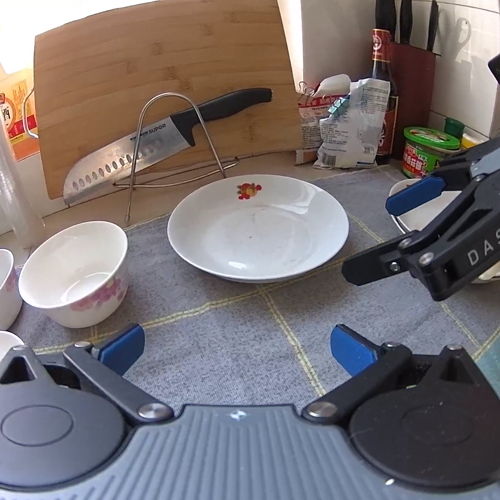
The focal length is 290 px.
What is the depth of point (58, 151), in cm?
29.6
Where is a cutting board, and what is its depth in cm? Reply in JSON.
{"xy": [99, 66], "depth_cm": 27.5}
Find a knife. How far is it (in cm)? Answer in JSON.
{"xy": [169, 136], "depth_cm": 31.9}
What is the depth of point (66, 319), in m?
0.196
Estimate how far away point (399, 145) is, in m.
0.444
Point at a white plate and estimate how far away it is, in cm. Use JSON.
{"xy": [244, 228], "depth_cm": 31.3}
